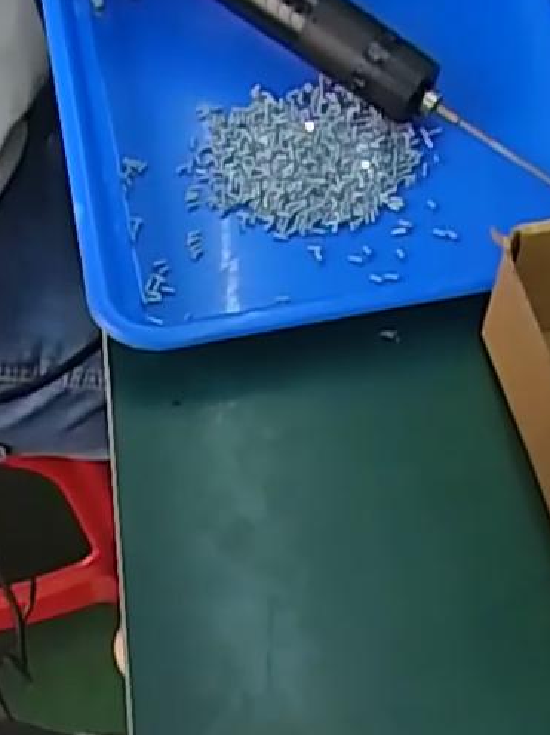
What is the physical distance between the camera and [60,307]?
2.177ft

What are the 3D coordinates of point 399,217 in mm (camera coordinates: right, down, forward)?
(59, -71, 466)

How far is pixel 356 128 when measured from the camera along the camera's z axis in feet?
1.59

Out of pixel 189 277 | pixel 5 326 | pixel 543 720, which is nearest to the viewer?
pixel 543 720

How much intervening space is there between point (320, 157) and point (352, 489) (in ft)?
0.56

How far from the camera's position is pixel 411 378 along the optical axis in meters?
0.42

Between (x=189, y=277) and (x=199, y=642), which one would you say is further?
(x=189, y=277)

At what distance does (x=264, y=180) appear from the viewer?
1.528 feet

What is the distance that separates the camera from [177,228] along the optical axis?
1.508 feet

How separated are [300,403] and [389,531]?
0.07m

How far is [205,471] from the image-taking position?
394mm

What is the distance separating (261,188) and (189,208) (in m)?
0.04

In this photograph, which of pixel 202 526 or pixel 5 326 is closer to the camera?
pixel 202 526

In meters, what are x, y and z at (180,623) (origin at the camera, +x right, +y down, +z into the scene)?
(-0.035, 0.094, 0.358)

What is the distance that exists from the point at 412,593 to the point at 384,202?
0.19 m

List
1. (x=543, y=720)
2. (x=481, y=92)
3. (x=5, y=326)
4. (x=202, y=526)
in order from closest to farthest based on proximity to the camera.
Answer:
(x=543, y=720), (x=202, y=526), (x=481, y=92), (x=5, y=326)

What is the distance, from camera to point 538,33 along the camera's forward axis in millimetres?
547

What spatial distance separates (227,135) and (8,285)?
0.24m

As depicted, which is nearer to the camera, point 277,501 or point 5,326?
point 277,501

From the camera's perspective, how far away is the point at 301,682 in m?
0.35

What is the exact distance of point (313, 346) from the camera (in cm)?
40.9

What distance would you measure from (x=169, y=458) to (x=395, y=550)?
3.82 inches

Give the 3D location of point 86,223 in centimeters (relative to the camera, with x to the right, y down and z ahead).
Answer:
(-7.9, -6.0, 42.1)
